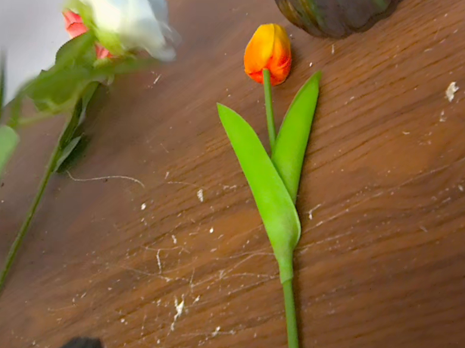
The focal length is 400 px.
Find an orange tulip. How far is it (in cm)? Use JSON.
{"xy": [268, 55], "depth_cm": 27.4}
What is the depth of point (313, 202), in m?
0.221
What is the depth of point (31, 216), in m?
0.406
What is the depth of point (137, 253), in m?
0.285
